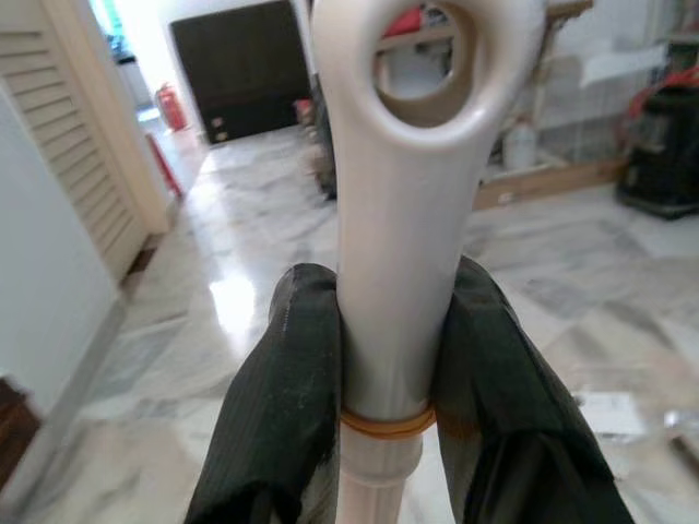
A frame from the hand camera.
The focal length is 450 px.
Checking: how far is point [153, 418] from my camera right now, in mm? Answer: Depth: 1079 mm.
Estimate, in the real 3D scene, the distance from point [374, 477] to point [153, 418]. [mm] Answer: Around 1147 mm.
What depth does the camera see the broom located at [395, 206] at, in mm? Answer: Around 63 mm.
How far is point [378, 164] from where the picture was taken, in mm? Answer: It's roughly 61 mm from the lens.
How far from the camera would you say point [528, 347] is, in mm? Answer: Close to 71 mm.
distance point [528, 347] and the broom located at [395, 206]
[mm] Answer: Close to 32 mm.
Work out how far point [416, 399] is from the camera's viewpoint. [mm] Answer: I'd say 86 mm.
